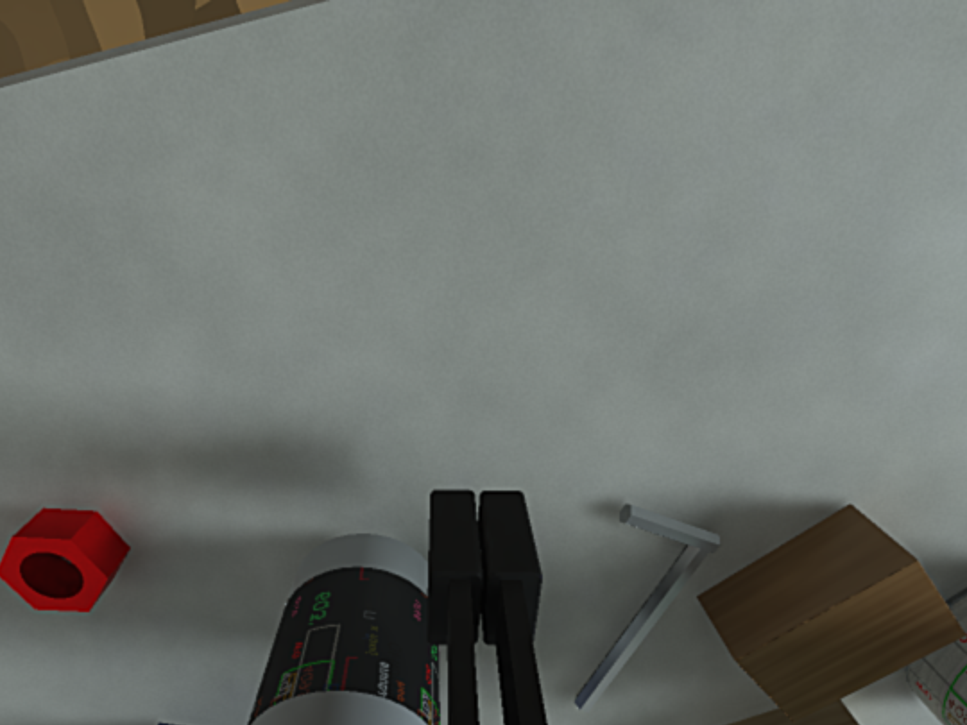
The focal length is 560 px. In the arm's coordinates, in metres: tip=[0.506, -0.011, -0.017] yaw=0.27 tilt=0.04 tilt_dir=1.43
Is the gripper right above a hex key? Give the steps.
Hex key: pixel (658, 597)
Going straight down, the gripper lands at: (468, 470)
Error right in the picture ≈ 0.061 m
Error up in the picture ≈ -0.043 m
Picture right, in the arm's axes = (cos(yaw), sin(yaw)) = (cos(0.27), sin(0.27)) = (0.964, 0.267)
Picture up, in the arm's axes = (-sin(yaw), cos(yaw)) = (-0.267, 0.964)
Move = error right × picture right + error up × picture up = 0.061 × (0.964, 0.267) + (-0.043) × (-0.267, 0.964) = (0.070, -0.025) m
Target = tip + move = (0.506, -0.011) + (0.070, -0.025) = (0.576, -0.036) m
Distance to move = √(0.070² + (-0.025)²) = 0.074 m
Lined up (within 0.02 m)? 0.074 ≥ 0.02, so no
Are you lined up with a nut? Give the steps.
Nut: pixel (56, 573)
Going straight down, the gripper lands at: (468, 470)
Error right in the picture ≈ -0.119 m
Error up in the picture ≈ -0.032 m
Picture right, in the arm's axes = (cos(yaw), sin(yaw)) = (cos(0.27), sin(0.27)) = (0.964, 0.267)
Picture up, in the arm's axes = (-sin(yaw), cos(yaw)) = (-0.267, 0.964)
Move = error right × picture right + error up × picture up = -0.119 × (0.964, 0.267) + (-0.032) × (-0.267, 0.964) = (-0.106, -0.063) m
Target = tip + move = (0.506, -0.011) + (-0.106, -0.063) = (0.400, -0.074) m
Distance to move = √((-0.106)² + (-0.063)²) = 0.123 m
Lined up (within 0.02 m)? 0.123 ≥ 0.02, so no
